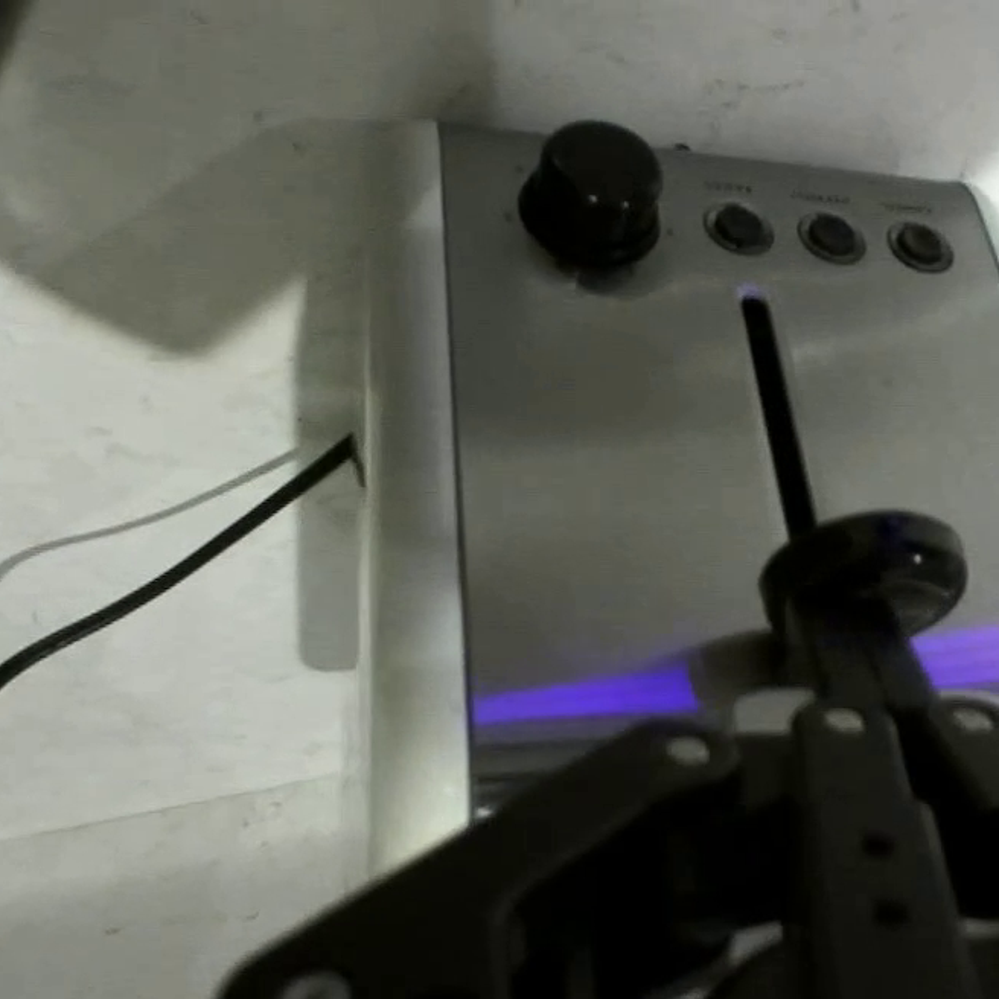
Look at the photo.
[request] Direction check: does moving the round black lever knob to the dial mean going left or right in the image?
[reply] Left
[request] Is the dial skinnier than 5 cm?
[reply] Yes
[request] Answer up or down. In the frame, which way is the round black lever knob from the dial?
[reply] Down
